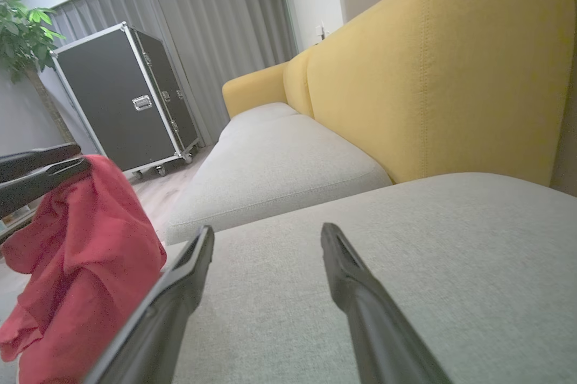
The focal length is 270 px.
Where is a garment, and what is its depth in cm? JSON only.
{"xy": [88, 248], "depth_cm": 19.8}
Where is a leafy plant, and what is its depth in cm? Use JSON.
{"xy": [13, 43], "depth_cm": 232.3}
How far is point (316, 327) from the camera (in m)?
0.219
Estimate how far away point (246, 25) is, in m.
3.035
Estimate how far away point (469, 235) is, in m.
0.275
